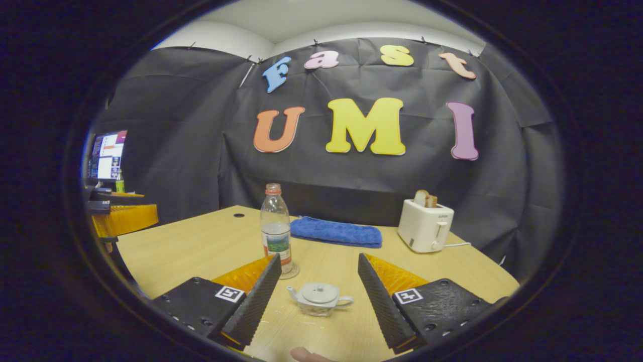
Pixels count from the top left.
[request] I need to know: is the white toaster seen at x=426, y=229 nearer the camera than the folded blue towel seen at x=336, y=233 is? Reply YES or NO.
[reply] YES
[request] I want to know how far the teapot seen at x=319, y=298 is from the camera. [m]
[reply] The teapot seen at x=319, y=298 sits about 0.164 m away.
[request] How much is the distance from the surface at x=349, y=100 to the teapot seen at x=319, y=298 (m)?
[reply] About 0.849 m.
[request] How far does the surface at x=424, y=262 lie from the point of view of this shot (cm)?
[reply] The depth is 33.7 cm.
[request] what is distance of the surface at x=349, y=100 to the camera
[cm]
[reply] Its depth is about 69.1 cm.
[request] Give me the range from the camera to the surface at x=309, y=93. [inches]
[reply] 31.1 in from the camera.
